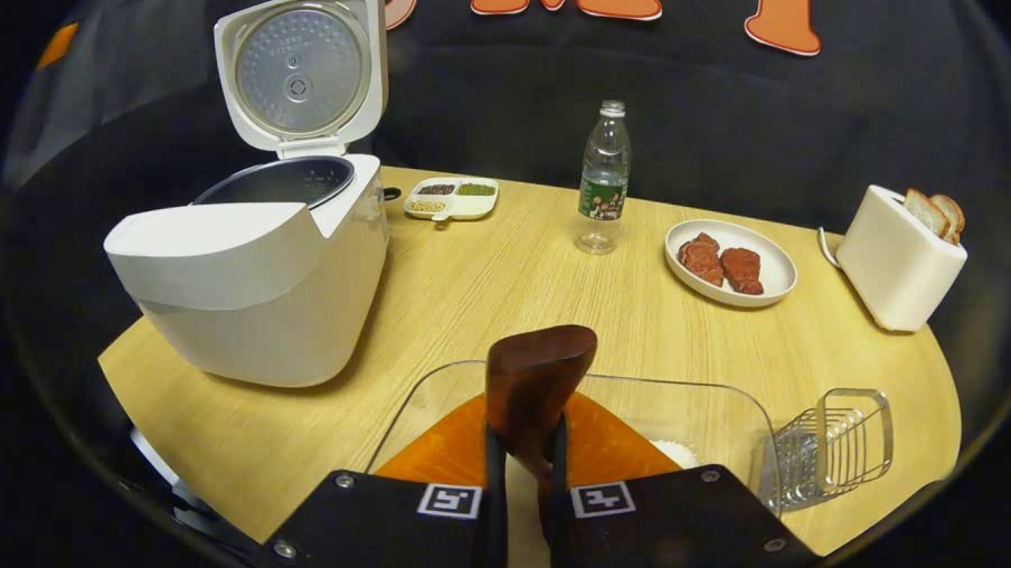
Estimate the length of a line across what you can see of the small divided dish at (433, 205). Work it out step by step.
Physical size ≈ 16.8 cm
Edges: (406, 199), (497, 199)
Apparent size = 497 - 406 = 91 px
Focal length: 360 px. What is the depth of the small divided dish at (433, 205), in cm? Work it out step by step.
Distance = focal length * physical size / apparent size = 360 * 16.8 / 91 = 66.5 cm
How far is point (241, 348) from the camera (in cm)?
20.5
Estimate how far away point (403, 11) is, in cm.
63.7
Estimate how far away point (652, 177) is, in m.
0.69
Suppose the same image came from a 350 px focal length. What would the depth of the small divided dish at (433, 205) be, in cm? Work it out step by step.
Distance = focal length * physical size / apparent size = 350 * 16.8 / 91 = 64.6 cm
